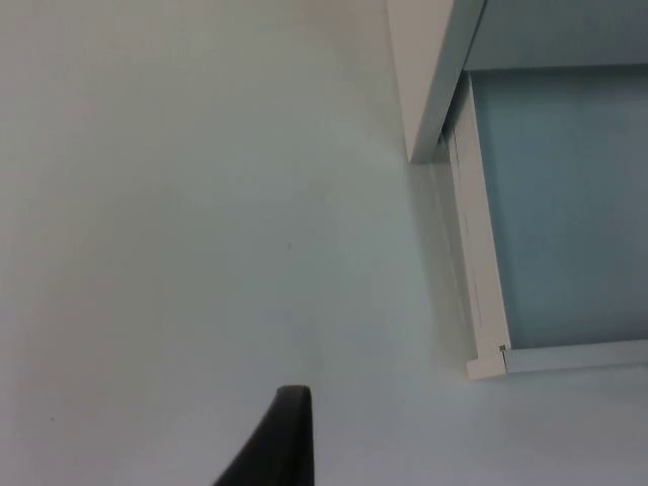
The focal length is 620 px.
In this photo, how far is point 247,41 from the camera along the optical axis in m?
0.484

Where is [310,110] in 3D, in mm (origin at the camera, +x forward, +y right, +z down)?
(459, -13, -106)

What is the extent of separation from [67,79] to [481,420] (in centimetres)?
37.8

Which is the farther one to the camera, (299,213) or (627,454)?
(299,213)

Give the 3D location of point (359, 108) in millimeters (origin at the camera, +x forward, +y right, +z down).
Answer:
(461, 24, -108)

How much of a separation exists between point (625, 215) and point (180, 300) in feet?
0.998

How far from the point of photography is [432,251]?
1.367 feet

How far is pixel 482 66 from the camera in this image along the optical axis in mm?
346

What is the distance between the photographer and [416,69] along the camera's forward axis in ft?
1.287

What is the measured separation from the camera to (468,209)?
41.5 centimetres

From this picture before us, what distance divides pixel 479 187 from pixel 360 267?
9.2 centimetres

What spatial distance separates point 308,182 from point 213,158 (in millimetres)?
70

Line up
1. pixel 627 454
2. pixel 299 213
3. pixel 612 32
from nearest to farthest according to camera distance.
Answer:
pixel 612 32
pixel 627 454
pixel 299 213

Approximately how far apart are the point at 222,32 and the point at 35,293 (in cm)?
23.9

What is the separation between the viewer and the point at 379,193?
0.433 m

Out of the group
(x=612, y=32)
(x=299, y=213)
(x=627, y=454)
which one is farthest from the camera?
(x=299, y=213)

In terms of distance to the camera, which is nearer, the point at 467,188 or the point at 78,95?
the point at 467,188

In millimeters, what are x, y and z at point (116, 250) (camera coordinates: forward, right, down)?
(414, -140, -2)

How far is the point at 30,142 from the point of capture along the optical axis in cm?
44.5

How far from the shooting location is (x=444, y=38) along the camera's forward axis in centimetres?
32.1

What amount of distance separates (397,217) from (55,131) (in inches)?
9.93

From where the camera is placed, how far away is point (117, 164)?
1.441 feet
